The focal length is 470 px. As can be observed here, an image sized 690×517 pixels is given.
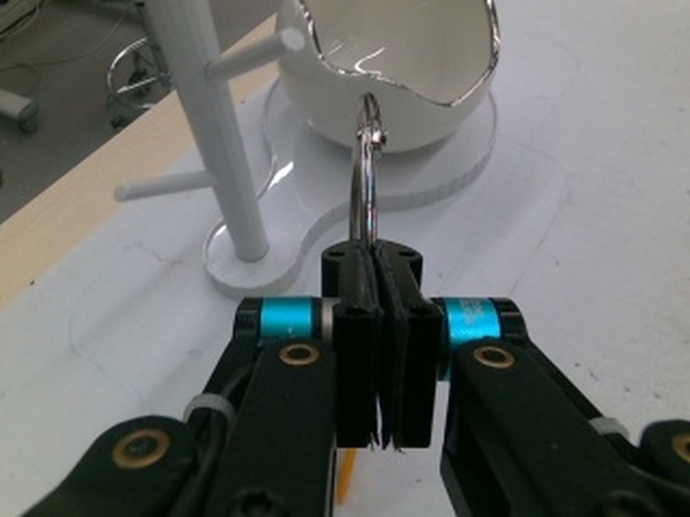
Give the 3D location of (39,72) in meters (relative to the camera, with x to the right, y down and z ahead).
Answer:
(-0.930, -0.569, 1.359)

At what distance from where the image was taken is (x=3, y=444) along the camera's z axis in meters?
0.219

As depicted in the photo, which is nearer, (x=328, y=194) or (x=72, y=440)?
(x=72, y=440)

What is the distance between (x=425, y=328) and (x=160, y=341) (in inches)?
8.25

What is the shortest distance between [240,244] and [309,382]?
19.9 centimetres

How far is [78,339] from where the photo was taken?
0.823 feet

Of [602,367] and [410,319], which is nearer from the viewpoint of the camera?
[410,319]

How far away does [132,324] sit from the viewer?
0.844ft

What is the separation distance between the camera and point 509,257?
0.285m

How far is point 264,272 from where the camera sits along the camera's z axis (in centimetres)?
26.4

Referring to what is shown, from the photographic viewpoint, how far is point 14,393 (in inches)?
9.19

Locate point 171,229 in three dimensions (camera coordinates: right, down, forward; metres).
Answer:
(-0.112, -0.019, 0.294)

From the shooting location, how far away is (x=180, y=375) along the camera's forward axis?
0.790 feet

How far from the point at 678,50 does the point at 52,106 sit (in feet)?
4.702

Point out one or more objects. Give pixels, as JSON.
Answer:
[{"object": "large metal key ring", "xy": [361, 184]}]

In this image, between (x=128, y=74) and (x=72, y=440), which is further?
(x=128, y=74)

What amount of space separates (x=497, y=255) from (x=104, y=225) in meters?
0.248

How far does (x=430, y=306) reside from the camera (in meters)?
0.082
